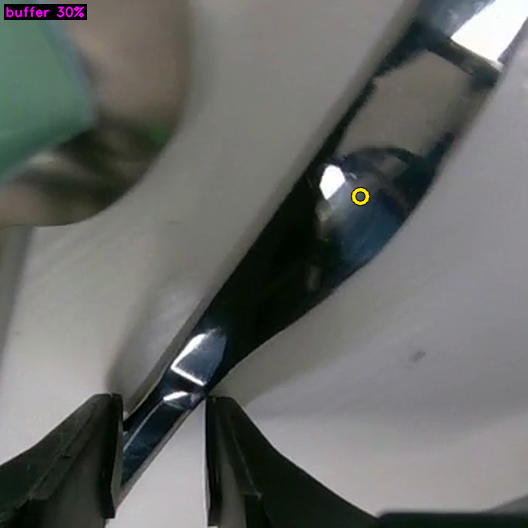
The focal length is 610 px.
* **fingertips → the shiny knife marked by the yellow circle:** 6.9 centimetres.
